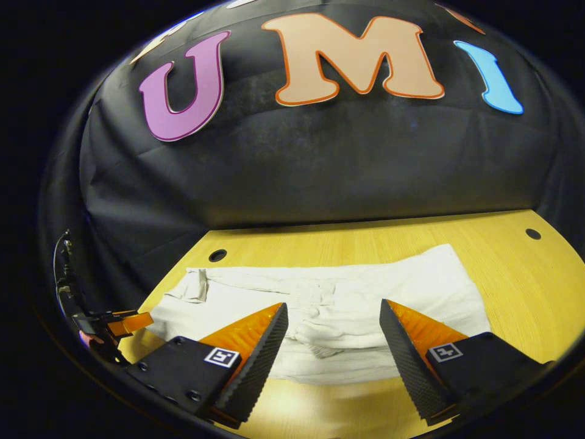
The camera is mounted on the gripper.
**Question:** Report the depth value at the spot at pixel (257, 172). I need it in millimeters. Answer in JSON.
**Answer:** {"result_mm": 394}

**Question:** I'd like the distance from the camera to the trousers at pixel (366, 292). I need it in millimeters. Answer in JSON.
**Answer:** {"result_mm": 263}

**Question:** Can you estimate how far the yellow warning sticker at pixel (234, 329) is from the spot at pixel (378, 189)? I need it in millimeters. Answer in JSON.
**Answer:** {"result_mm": null}

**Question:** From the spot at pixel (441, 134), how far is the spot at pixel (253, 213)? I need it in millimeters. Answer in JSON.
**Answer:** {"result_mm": 465}

